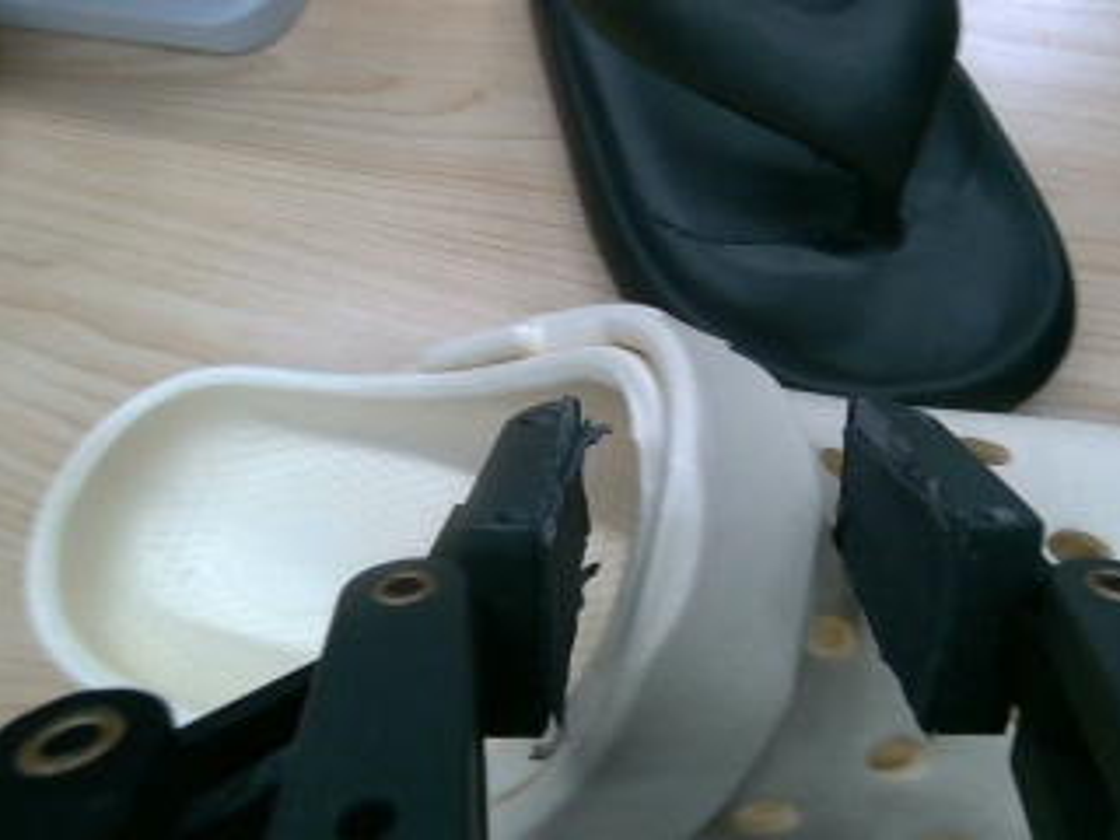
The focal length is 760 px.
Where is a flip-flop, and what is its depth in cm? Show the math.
Pixel: (817, 211)
Endpoints: (586, 204), (1041, 204)
Apparent span = 1041 - 586 = 455 px
Real span ≈ 12.0 cm
Distance from the camera = focal length * real span / apparent span = 760 * 12.0 / 455 = 20.0 cm
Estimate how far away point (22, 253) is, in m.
0.251
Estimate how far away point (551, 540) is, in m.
0.075
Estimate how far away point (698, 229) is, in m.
0.198
